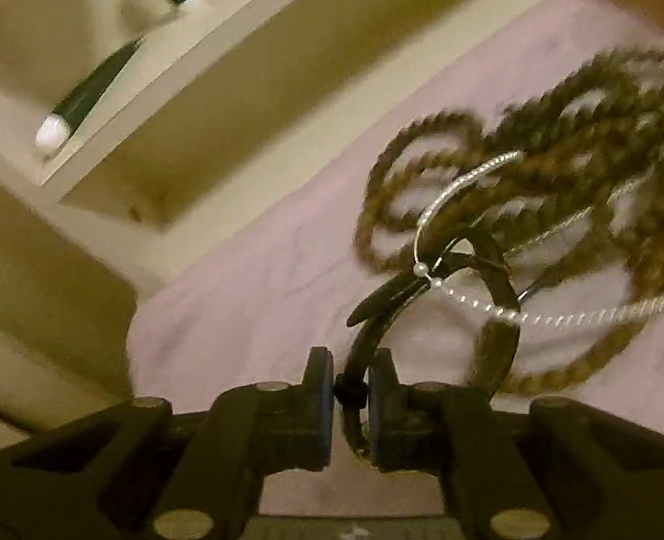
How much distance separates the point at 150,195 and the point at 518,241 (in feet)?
0.843

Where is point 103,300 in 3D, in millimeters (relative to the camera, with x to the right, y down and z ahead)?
(-181, 27, 433)

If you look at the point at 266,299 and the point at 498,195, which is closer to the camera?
the point at 498,195

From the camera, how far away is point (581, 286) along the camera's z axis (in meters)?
0.182

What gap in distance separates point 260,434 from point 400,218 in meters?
0.165

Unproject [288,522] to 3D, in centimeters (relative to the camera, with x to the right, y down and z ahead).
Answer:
(-0.5, 3.0, 6.4)

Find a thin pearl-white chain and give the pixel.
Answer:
(600,318)

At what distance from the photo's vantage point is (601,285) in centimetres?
17.8

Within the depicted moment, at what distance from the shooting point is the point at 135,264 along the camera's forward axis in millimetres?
304

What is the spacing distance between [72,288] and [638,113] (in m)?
0.395

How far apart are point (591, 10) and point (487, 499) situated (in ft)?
0.877

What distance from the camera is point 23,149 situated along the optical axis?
0.257 metres

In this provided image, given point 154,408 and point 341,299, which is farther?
point 341,299

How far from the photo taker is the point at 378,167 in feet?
0.874

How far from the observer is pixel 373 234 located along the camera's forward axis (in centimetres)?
24.7

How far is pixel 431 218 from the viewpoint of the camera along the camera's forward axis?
0.232m

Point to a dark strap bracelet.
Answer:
(476,263)

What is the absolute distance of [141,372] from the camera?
0.281m

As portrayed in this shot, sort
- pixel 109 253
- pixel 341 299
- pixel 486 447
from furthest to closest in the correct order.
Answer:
pixel 109 253 > pixel 341 299 > pixel 486 447
